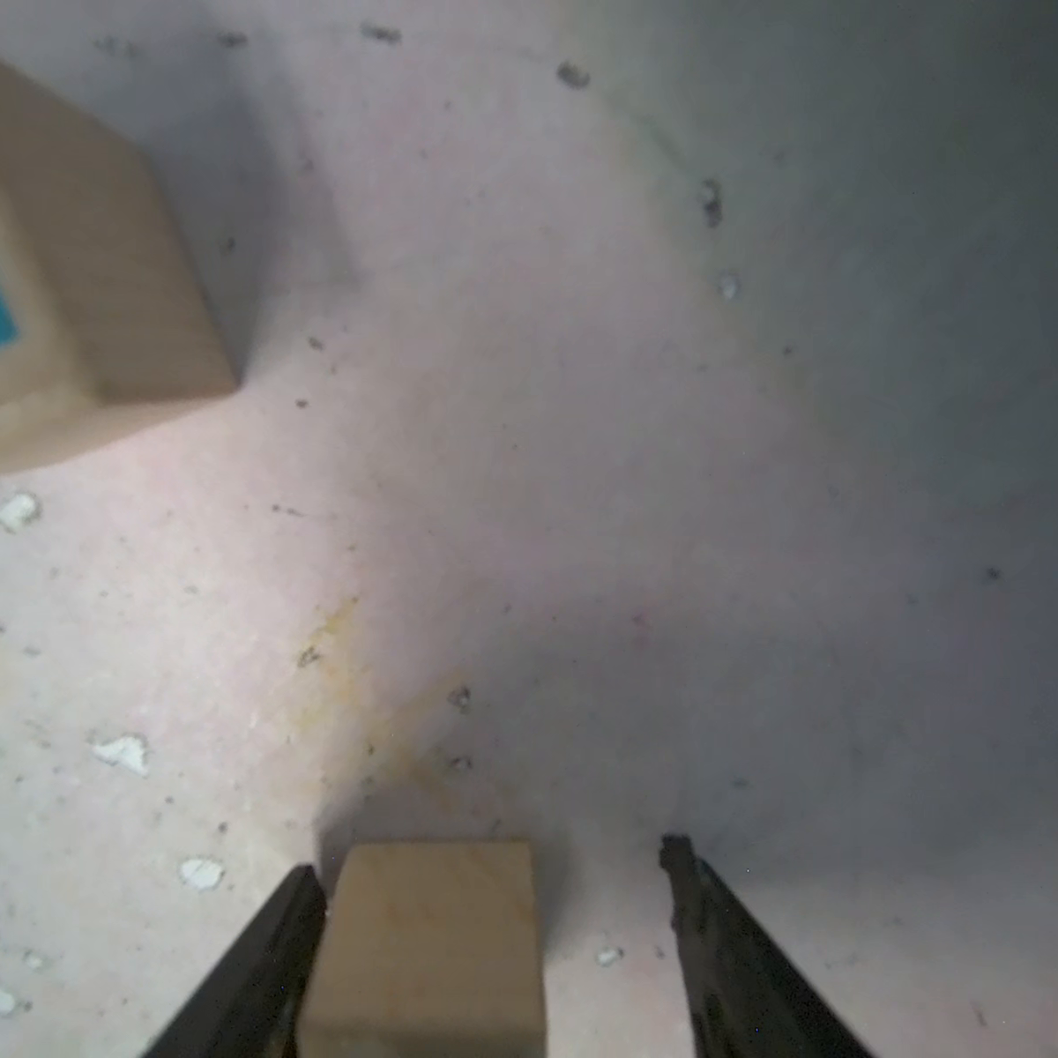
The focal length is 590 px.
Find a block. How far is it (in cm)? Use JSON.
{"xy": [430, 964], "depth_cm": 7.6}
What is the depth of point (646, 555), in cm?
8.3
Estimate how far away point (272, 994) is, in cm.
7.3
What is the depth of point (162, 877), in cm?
9.7
